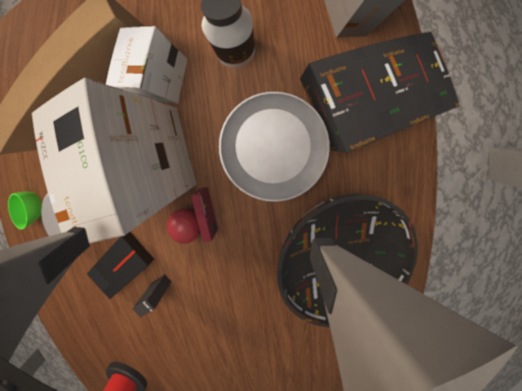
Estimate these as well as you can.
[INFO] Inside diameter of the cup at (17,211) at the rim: 5.3 centimetres
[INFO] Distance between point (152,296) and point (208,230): 11.1 centimetres
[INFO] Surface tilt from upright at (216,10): 90°
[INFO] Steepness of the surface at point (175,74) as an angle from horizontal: 90°
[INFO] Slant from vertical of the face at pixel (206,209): 2°
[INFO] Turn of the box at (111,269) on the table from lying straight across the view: 39°
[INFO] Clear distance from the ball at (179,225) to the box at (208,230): 0.4 centimetres
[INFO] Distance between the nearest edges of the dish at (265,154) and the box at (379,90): 0.5 centimetres
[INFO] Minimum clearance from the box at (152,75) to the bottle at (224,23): 3.5 centimetres
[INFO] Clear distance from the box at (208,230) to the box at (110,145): 0.6 centimetres
